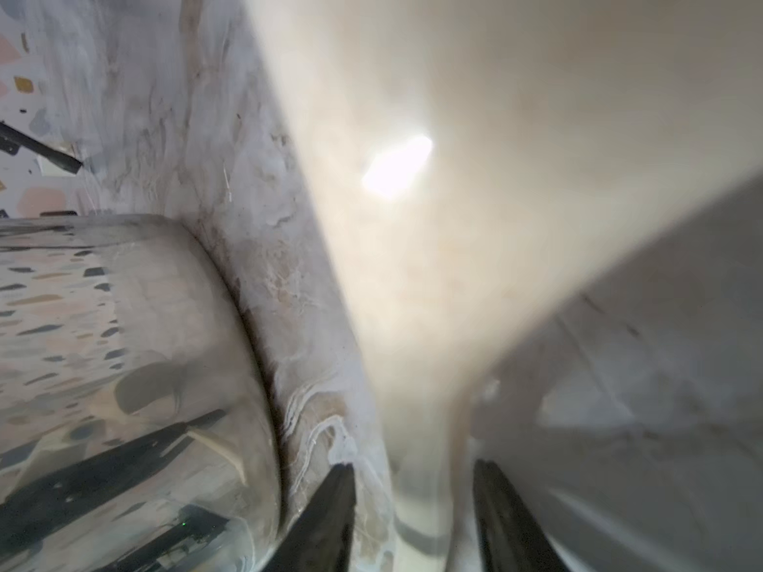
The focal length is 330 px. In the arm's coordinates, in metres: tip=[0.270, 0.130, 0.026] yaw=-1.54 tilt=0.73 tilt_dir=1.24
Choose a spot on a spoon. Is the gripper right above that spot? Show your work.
Spoon: at (421, 513)
Where the gripper would land: (445, 454)
Gap right in the image ≈ -0.010 m
Gap up in the image ≈ -0.029 m
Image right, in the arm's axes = (cos(yaw), sin(yaw)) = (cos(-1.54), sin(-1.54)) = (0.031, -1.000)
Image up, in the arm's axes = (-sin(yaw), cos(yaw)) = (1.000, 0.031)
Move = gap right × image right + gap up × image up = -0.010 × (0.031, -1.000) + (-0.029) × (1.000, 0.031) = (-0.029, 0.009) m
New position = tip + move = (0.270, 0.130) + (-0.029, 0.009) = (0.241, 0.139) m
Distance to move = √((-0.029)² + 0.009²) = 0.030 m
Lined up (within 0.02 m)? 0.030 ≥ 0.02, so no
